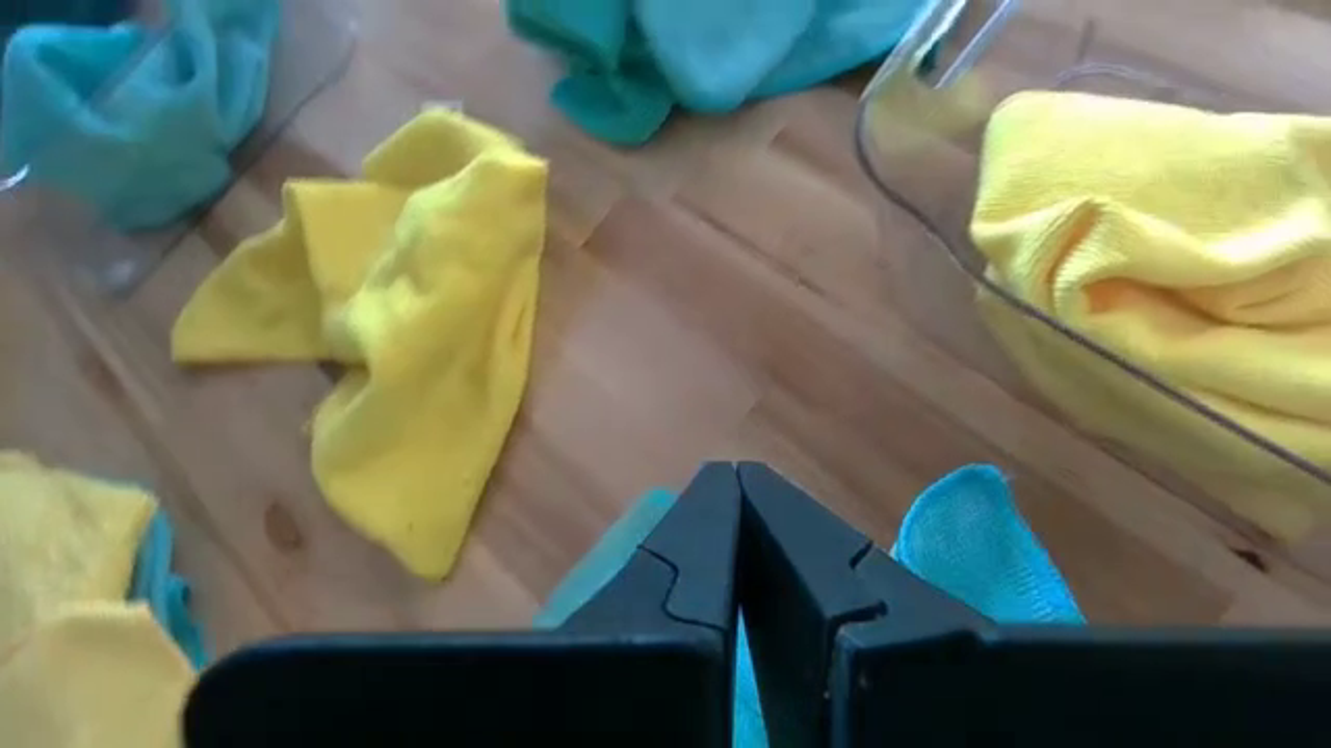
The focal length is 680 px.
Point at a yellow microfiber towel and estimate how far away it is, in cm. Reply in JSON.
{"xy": [385, 283], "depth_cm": 29.7}
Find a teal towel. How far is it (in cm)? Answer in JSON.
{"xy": [132, 104], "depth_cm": 36.0}
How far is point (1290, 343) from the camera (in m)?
0.193
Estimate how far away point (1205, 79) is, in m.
0.276
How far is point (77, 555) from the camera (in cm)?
29.4
